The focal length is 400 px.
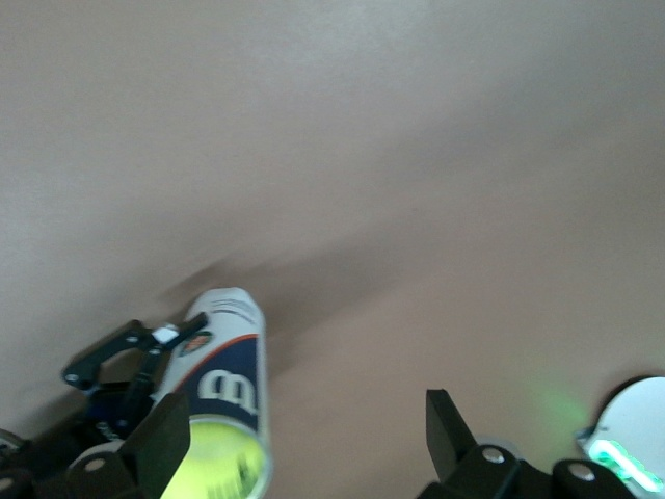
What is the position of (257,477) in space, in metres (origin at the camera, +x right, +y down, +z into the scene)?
(-0.044, 0.129, 0.227)

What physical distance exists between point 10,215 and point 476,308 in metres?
0.485

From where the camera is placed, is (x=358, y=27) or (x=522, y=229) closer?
(x=358, y=27)

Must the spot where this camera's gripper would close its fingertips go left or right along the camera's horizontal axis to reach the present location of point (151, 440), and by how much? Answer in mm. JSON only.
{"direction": "left", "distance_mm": 44}

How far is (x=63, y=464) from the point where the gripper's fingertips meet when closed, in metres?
0.238

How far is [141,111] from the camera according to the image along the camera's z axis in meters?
0.349

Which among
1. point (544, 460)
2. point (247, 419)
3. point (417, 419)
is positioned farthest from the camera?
point (544, 460)

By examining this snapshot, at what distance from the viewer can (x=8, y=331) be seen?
382 millimetres

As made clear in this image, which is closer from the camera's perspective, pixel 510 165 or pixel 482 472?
pixel 482 472

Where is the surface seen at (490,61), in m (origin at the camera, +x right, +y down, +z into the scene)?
(0.155, -0.189, 0.397)

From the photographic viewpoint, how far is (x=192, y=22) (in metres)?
0.337

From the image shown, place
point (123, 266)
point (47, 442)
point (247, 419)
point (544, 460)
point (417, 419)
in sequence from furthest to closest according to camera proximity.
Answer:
1. point (544, 460)
2. point (417, 419)
3. point (123, 266)
4. point (47, 442)
5. point (247, 419)

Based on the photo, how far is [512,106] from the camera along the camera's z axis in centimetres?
41.6

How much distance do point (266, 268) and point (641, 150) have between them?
1.477 ft

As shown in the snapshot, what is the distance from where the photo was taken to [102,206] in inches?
14.40

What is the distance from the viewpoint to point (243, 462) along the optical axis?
0.734ft

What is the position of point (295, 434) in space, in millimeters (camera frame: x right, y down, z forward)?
(-47, 221, 484)

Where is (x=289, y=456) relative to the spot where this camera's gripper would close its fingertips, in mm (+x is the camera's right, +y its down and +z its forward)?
(-45, 194, 328)

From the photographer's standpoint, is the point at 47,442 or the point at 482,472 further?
the point at 47,442

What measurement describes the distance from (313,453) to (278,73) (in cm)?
43.5

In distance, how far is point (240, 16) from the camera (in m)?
0.343

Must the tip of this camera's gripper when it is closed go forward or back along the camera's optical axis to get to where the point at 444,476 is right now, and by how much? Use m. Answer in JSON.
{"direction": "back", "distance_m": 0.043}

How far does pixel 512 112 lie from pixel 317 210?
0.229 meters

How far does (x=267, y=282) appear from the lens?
1.376 ft

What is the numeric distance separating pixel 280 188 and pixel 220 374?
0.634 feet

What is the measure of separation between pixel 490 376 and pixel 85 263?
0.484 m

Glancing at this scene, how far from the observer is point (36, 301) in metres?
0.379
